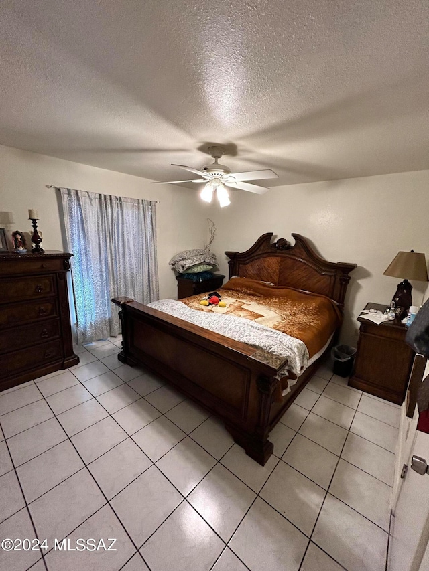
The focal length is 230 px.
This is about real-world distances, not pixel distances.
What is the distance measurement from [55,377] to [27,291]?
917 millimetres

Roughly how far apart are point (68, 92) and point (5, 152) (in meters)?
1.50

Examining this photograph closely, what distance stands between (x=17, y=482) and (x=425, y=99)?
314 cm

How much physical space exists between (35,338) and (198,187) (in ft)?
9.76

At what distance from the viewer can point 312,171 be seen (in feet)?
8.18

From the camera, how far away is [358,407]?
2.10 meters

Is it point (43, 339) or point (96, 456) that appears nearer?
point (96, 456)

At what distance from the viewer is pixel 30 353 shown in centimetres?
223

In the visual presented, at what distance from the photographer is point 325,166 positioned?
2.32m

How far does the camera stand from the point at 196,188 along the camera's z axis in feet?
12.6

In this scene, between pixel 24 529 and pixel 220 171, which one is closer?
pixel 24 529

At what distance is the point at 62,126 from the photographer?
1.71m

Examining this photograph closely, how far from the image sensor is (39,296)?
2209 mm

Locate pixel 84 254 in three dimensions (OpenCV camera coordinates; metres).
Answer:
(-1.60, -0.39, 2.81)

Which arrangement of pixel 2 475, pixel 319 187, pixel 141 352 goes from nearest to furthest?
pixel 2 475 → pixel 141 352 → pixel 319 187

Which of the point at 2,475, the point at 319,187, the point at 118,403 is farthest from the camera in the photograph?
the point at 319,187

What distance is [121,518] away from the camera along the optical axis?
1.21 metres

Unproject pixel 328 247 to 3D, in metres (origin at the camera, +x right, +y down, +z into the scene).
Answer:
(1.49, -0.50, 2.96)

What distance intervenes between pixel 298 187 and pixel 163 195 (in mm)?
1998

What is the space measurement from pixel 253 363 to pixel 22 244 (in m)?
2.49

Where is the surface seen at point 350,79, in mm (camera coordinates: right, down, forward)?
(646, -980, 1082)

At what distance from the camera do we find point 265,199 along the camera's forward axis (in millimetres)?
3416

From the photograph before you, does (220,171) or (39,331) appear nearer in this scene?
(220,171)
